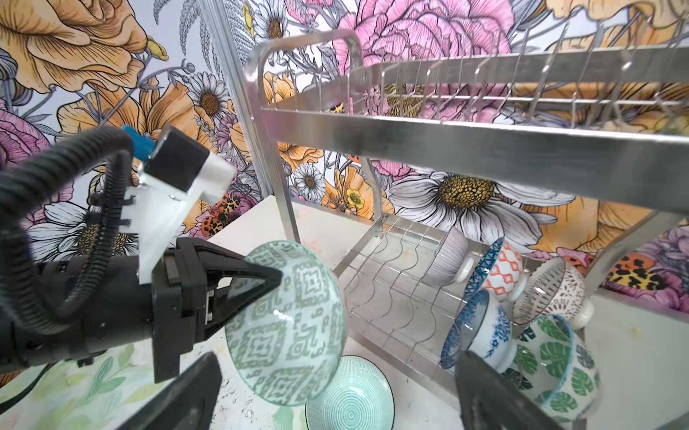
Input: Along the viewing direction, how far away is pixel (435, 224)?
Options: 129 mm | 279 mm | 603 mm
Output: 603 mm
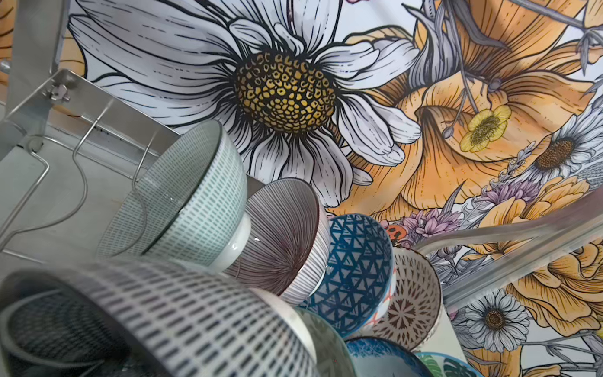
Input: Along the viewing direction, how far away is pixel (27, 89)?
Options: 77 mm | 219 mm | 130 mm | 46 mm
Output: 219 mm
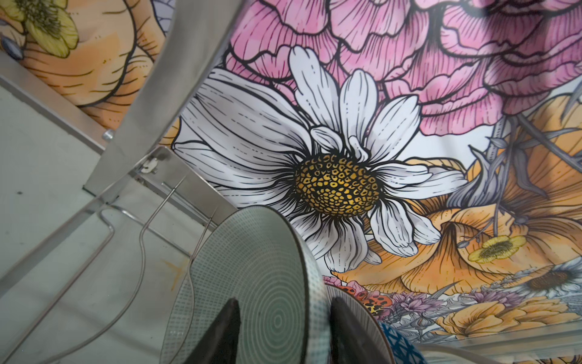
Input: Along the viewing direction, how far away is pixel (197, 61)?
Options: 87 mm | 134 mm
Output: 87 mm
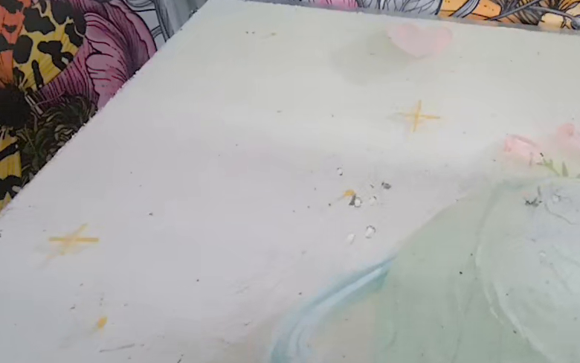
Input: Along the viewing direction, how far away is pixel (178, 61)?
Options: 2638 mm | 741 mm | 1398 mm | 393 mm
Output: 393 mm
